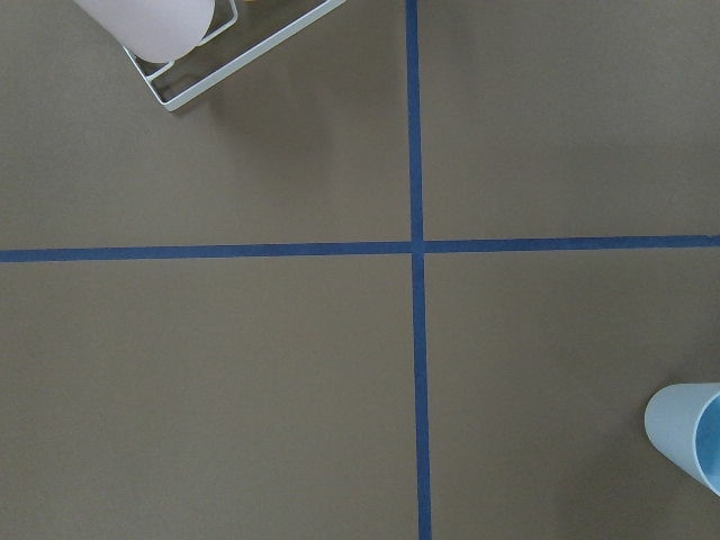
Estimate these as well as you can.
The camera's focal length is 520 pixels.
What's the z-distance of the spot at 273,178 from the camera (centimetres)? Maybe 43.5 cm.
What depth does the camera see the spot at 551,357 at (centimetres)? Depth: 41.7 cm.
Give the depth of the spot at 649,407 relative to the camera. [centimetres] About 40.7 cm from the camera.
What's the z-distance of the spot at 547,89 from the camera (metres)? Somewhere near 0.432 m.
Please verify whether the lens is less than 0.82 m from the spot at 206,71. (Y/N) Y
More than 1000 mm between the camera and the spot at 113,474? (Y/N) N
